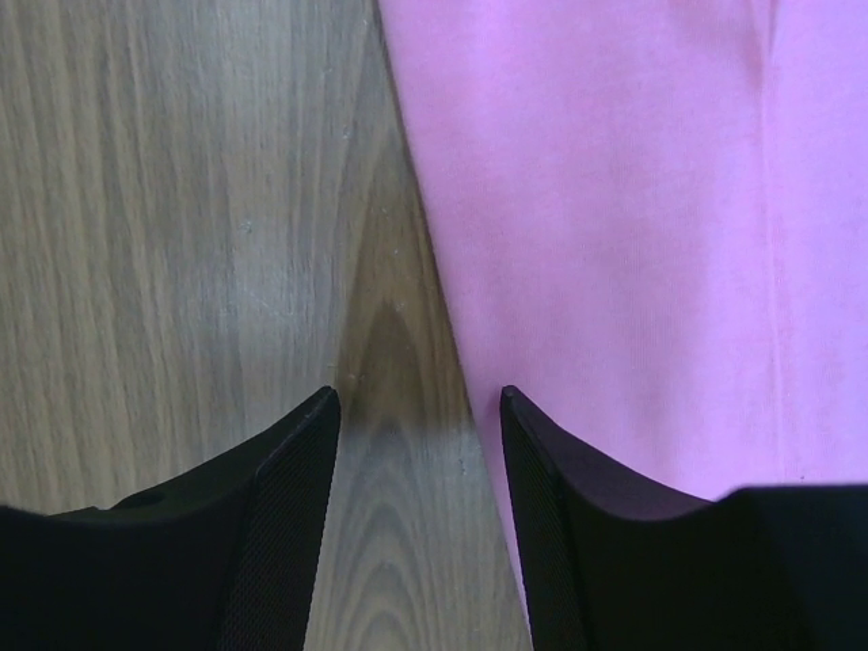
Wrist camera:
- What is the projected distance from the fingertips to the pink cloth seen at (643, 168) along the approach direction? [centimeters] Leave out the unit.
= 4.2
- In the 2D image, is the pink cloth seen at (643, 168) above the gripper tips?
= yes
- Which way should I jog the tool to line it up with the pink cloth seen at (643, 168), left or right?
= right
